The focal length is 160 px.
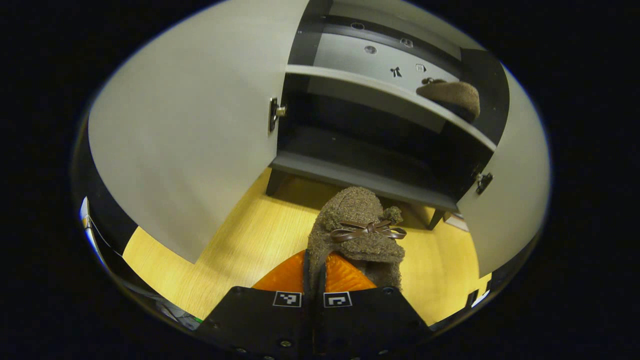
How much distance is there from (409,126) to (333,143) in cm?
28.9

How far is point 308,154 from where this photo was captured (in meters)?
0.411

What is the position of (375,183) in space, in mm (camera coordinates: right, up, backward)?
(136, -3, -366)

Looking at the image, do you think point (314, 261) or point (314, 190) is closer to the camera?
point (314, 261)

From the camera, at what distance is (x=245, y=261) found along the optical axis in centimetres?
26.3

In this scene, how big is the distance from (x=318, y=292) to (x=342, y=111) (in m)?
0.542

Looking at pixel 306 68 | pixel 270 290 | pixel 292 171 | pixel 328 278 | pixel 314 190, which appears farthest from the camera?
pixel 314 190

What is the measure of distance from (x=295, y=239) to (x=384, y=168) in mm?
324

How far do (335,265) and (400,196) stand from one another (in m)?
0.310

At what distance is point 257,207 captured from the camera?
1.252 feet

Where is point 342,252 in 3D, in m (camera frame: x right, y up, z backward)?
(0.018, -0.062, -0.113)

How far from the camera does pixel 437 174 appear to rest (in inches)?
18.80

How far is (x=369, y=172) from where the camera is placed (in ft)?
1.315

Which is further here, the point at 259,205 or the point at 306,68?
the point at 259,205

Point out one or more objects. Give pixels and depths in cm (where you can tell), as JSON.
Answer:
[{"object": "floor", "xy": [240, 245], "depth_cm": 28.9}, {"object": "brown slipper", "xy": [356, 230]}]

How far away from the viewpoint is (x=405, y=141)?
20.03 inches

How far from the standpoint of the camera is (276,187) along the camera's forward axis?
1.382 feet

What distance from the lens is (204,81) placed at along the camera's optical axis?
88 mm
